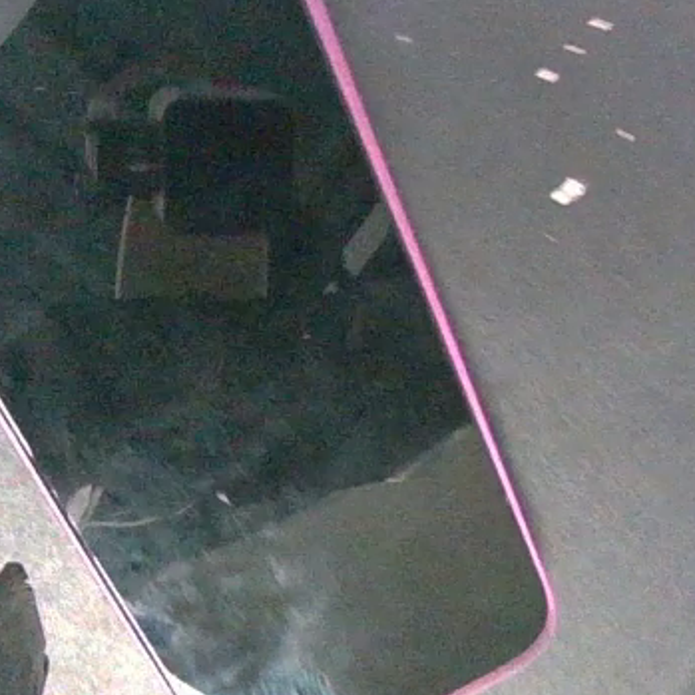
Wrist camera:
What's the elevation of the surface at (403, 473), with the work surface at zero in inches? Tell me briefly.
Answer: It's 0.0 inches up.
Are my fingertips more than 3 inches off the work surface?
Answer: No
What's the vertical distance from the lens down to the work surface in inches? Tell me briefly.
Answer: It's 5.3 inches up.
